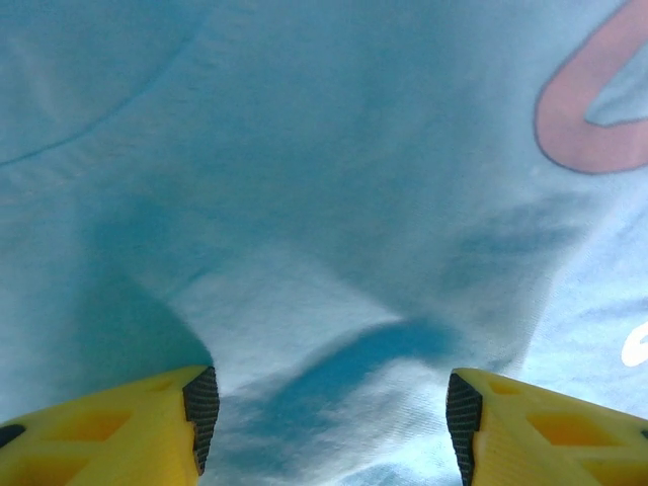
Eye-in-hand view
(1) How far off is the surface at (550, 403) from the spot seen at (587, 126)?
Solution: 7.0 centimetres.
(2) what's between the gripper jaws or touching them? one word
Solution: Fabric
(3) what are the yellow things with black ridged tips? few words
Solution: the gripper's fingers
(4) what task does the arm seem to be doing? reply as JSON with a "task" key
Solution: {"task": "manipulating a piece of cloth"}
